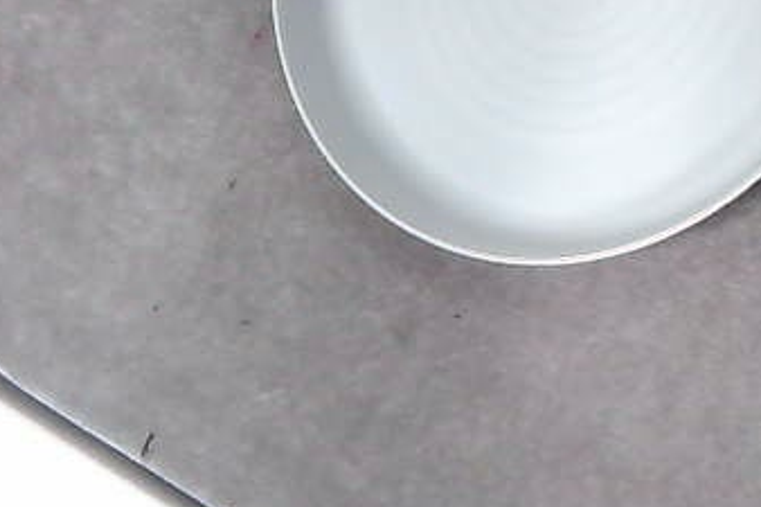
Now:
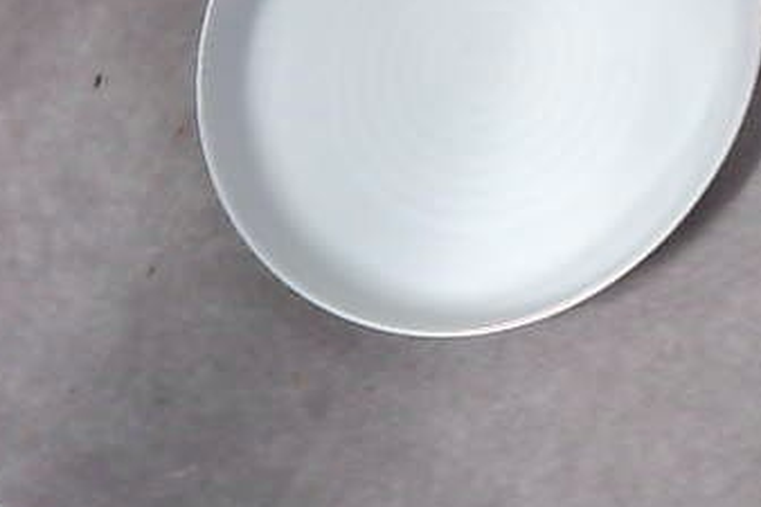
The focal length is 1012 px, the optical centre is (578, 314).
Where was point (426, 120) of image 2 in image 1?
[516, 24]
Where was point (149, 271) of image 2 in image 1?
[230, 187]
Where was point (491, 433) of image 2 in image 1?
[585, 367]
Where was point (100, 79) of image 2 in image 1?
out of view
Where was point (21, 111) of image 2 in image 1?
[96, 15]
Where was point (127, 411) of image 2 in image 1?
[211, 331]
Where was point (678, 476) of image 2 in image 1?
out of view
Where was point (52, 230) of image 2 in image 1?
[132, 142]
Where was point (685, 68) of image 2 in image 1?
out of view
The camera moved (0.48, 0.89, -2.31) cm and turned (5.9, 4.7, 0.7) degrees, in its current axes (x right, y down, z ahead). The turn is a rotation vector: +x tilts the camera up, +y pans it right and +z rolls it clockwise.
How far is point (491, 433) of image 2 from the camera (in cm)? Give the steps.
Match in image 1: (585, 367)
Lens distortion: small
Corrected for the turn = (585, 367) rotated by (-5.9, -4.7, -0.7) degrees = (503, 473)
Shift in y = 473 - 433 = 40 px
Pixels from centre = 473 - 314 = 159 px
Depth = (focal length * move down - pixels from centre * move ahead) / shift = (1012 * 0.89 - 159 * (-2.31)) / 40 = (900.68 - (-367.29)) / 40 = 1267.97 / 40 = 31.7 cm
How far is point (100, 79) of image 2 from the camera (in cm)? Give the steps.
Match in image 1: out of view, so can't triangulate
Estimated depth ~ 37.2 cm
